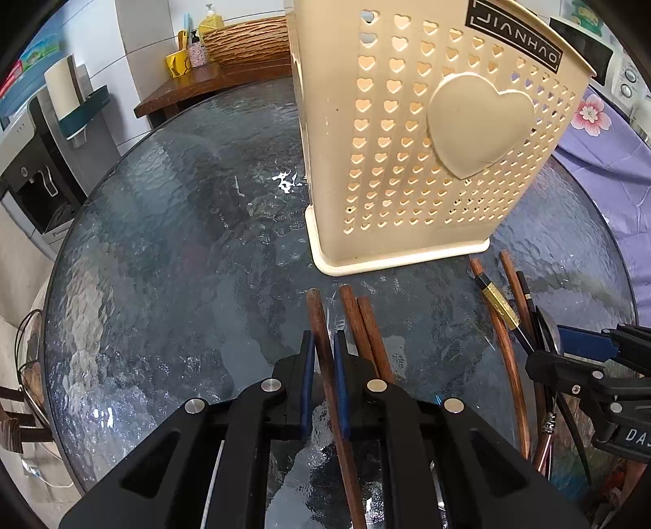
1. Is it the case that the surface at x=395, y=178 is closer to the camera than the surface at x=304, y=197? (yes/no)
Yes
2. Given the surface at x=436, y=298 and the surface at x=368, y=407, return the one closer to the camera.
The surface at x=368, y=407
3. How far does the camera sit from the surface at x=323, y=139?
~2.9 in
